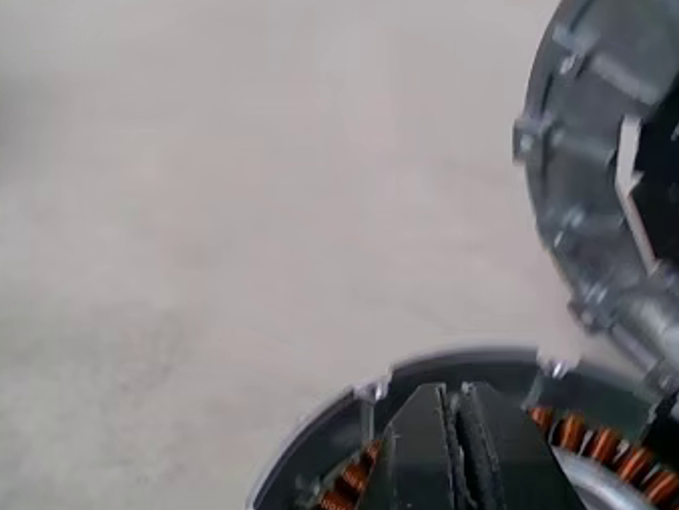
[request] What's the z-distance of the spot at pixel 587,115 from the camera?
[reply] 12.0 cm.
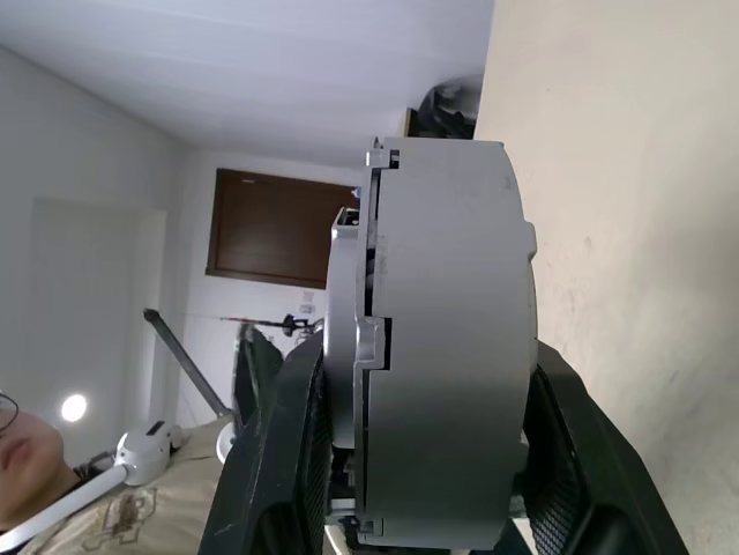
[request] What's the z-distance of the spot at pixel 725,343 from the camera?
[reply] 14.1 cm.
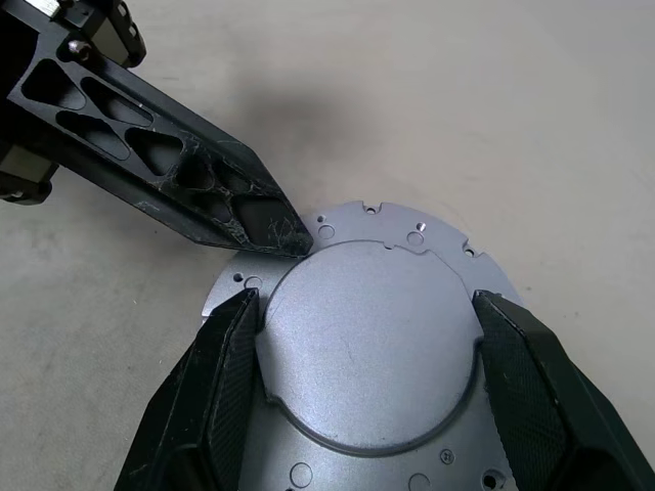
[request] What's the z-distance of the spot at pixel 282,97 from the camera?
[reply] 18.7 cm.
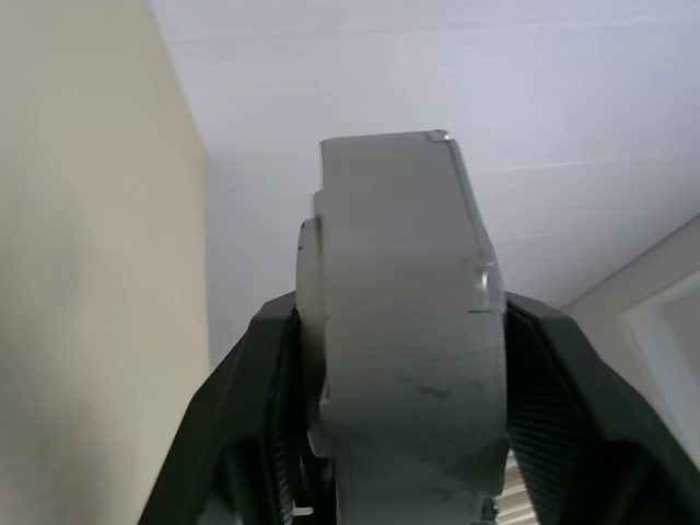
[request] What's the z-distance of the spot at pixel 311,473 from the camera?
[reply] 8.2 cm.
